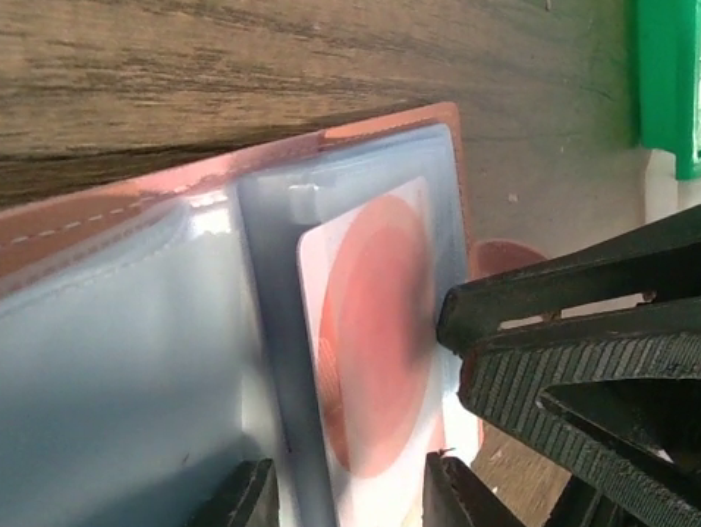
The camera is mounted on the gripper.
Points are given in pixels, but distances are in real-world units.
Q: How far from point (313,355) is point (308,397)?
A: 0.008 meters
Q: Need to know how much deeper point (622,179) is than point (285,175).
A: 0.259 meters
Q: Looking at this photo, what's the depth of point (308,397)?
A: 0.098 meters
